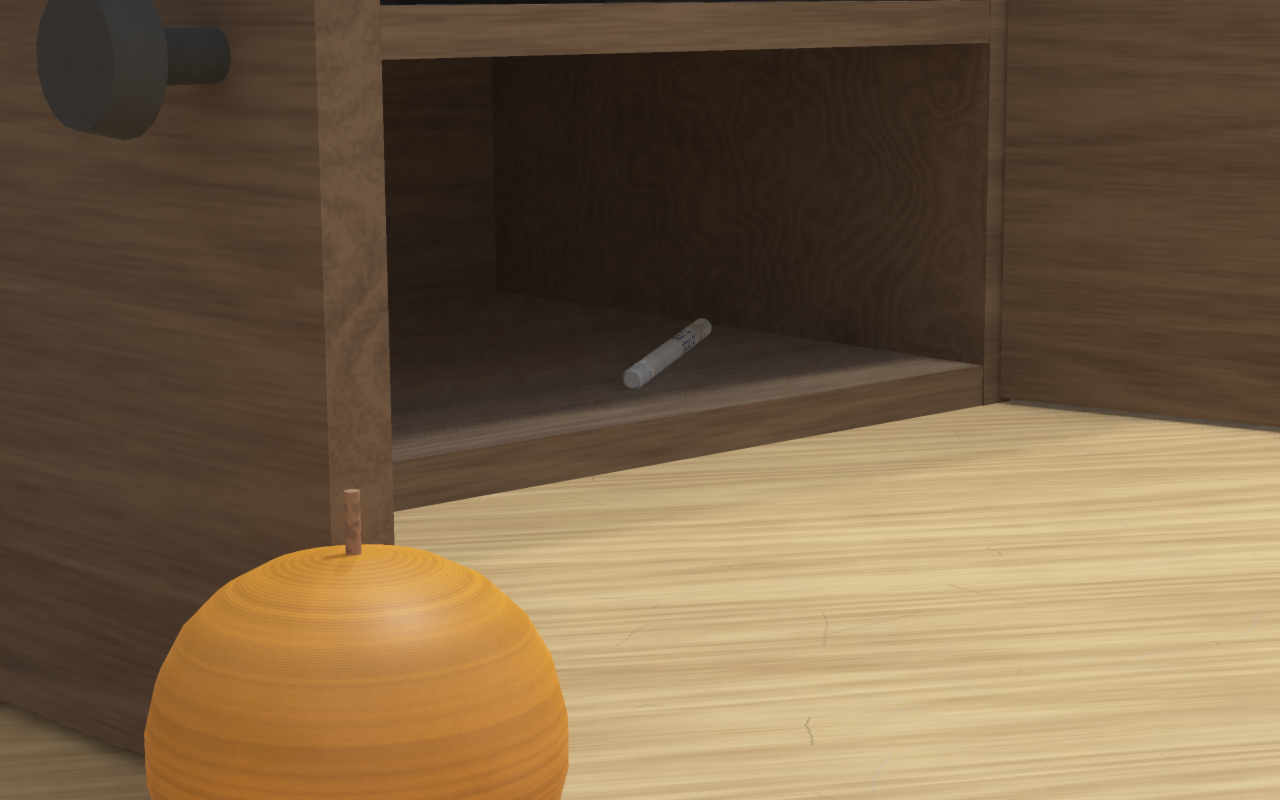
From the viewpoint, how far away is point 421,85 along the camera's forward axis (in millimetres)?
1013

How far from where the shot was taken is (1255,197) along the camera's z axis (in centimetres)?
77.2

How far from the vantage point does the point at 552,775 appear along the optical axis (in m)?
0.355

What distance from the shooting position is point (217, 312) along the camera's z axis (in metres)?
0.409

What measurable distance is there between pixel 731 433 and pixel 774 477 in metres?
0.045

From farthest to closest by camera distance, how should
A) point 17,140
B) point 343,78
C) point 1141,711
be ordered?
point 1141,711, point 17,140, point 343,78

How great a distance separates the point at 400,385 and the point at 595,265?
0.215 m

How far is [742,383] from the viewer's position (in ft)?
2.618

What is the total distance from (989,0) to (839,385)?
14.9 cm

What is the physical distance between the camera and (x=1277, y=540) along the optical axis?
24.66 inches

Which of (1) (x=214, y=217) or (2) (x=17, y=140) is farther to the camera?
(2) (x=17, y=140)

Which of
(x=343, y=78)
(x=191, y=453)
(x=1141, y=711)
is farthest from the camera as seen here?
(x=1141, y=711)

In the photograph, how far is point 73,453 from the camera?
450 mm

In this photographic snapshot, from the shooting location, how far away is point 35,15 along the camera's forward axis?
0.439 m

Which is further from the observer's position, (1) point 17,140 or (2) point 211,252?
(1) point 17,140

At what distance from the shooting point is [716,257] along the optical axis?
936mm

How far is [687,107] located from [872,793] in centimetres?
54.5

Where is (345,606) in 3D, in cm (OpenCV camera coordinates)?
(-4.4, 3.1, 34.3)

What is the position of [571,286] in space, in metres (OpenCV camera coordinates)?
(-0.030, -0.050, 1.011)

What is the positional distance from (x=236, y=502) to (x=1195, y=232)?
0.464 m

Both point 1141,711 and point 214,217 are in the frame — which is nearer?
point 214,217

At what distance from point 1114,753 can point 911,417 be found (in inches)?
14.38

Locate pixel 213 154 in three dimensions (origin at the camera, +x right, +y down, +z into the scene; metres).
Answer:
(-0.076, -0.044, 0.404)
